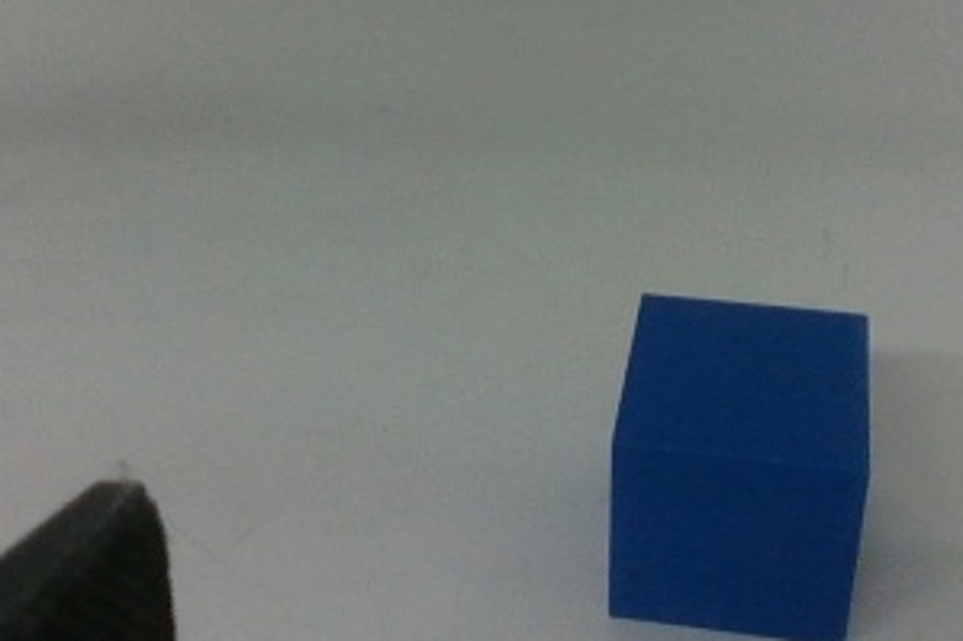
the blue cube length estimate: 68 millimetres.
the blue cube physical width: 48 millimetres.
